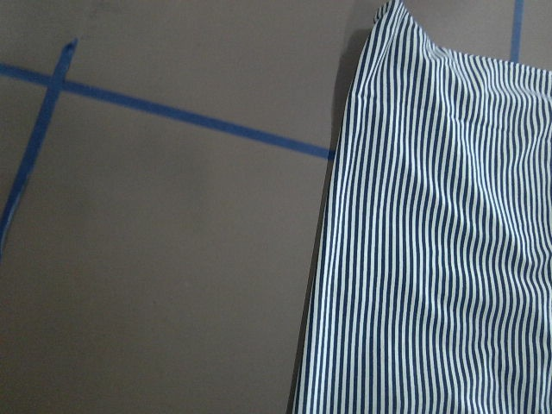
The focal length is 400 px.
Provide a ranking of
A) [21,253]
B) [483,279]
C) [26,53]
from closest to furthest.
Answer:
[21,253] < [26,53] < [483,279]

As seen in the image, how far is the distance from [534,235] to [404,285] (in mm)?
137

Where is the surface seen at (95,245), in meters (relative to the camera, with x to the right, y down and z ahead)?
(-0.139, 0.028, 0.307)

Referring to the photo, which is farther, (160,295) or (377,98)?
(377,98)

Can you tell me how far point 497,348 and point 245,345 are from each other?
0.718 ft

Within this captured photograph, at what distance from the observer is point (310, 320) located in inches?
12.85

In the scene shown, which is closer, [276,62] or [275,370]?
[275,370]

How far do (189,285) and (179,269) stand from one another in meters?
0.014

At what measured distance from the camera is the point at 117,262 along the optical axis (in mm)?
309

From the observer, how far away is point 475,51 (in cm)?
39.3

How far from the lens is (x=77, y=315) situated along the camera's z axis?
0.978 feet

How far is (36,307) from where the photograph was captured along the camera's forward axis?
0.964 ft

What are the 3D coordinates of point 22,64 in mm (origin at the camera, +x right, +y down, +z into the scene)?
(-201, -115, 316)

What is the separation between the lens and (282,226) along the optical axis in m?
0.335

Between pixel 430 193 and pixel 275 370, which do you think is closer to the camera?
pixel 275 370

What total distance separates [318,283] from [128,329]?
0.498ft

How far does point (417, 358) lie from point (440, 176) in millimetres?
160

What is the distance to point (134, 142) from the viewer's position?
323 mm

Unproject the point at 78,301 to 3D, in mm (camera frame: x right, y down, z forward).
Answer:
(-148, 69, 300)

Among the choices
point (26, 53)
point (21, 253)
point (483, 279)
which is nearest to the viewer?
point (21, 253)

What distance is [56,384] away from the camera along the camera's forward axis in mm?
289

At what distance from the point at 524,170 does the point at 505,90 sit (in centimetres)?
8.0

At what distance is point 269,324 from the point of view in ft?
1.056
